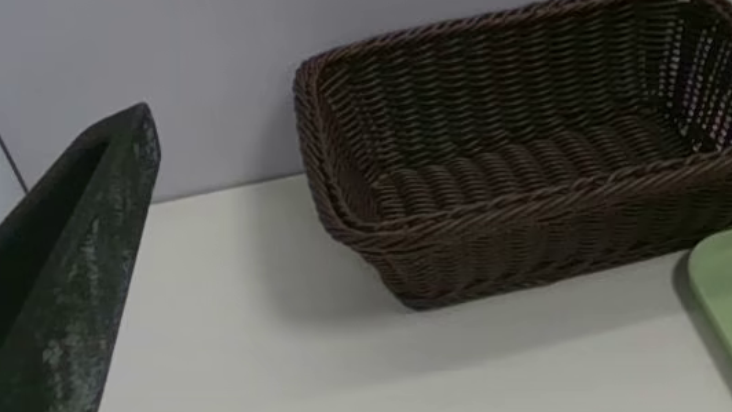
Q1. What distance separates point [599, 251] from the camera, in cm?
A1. The depth is 53.5 cm.

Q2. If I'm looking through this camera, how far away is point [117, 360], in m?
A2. Its depth is about 0.570 m.

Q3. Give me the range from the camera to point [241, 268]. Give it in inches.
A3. Point [241, 268] sits about 24.3 in away.

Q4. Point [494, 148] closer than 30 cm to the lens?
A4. No.

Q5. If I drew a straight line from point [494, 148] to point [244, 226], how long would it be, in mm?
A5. Close to 192 mm.

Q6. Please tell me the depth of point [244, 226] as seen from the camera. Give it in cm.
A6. Looks like 65.0 cm.

